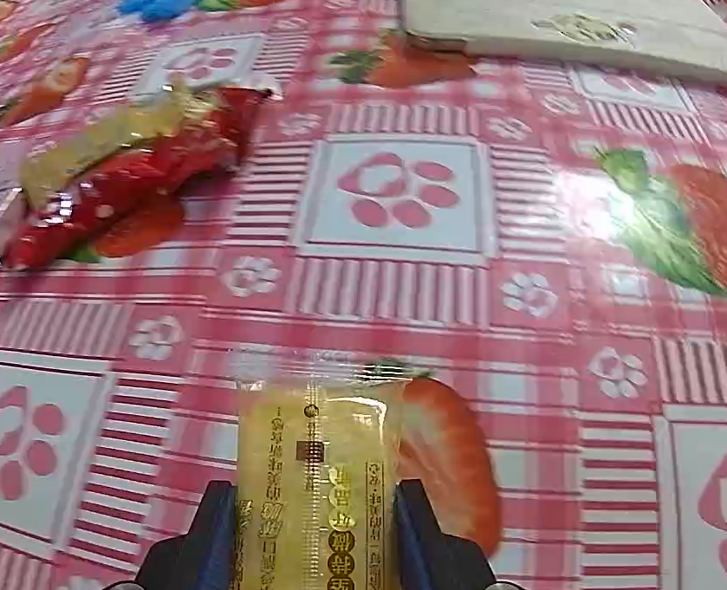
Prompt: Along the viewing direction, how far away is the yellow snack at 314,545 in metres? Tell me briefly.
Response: About 0.102 m from the camera.

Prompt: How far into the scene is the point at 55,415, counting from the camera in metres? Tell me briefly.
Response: Somewhere near 0.161 m.

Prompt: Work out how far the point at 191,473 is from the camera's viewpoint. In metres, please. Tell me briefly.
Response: The point at 191,473 sits about 0.147 m away.

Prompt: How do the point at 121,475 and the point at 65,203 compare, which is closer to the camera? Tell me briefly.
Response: the point at 121,475

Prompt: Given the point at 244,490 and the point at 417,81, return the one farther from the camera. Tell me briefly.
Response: the point at 417,81

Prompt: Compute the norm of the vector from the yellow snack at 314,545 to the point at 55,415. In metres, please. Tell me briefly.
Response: I'd say 0.115 m.

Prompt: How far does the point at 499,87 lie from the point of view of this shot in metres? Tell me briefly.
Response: Somewhere near 0.255 m.

